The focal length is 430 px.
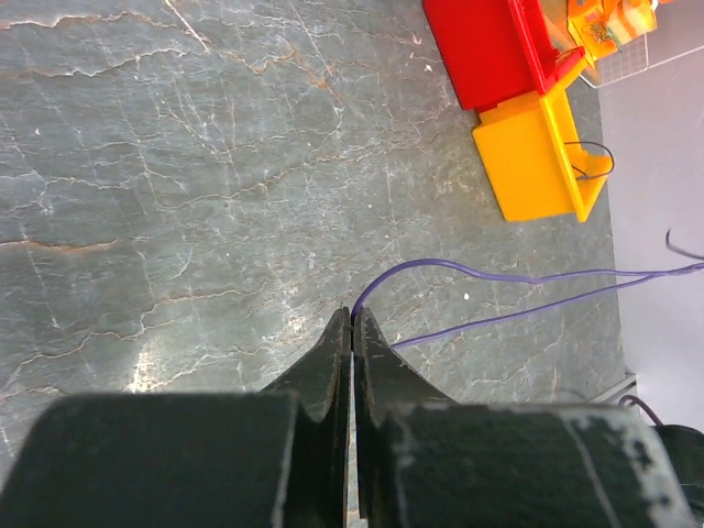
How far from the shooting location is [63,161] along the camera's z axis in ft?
0.587

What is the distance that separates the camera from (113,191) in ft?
0.628

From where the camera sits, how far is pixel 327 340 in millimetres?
112

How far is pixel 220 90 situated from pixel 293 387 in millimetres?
201

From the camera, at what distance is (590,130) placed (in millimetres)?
685

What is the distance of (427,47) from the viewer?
1.235 feet

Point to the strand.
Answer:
[495, 275]

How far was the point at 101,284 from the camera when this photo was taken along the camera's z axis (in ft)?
0.607

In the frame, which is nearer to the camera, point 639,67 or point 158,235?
point 158,235

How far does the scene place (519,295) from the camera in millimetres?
458

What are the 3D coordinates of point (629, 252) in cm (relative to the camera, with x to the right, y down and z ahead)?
(45.8, -2.1, 72.3)

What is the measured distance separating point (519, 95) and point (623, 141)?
473mm

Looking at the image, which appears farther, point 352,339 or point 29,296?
point 29,296

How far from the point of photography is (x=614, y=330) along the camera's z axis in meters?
0.681

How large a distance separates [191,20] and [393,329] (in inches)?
8.92

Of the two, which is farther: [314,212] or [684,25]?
[684,25]

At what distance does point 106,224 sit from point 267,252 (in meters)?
0.083

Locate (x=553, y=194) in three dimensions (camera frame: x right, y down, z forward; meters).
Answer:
(0.180, -0.066, 0.397)
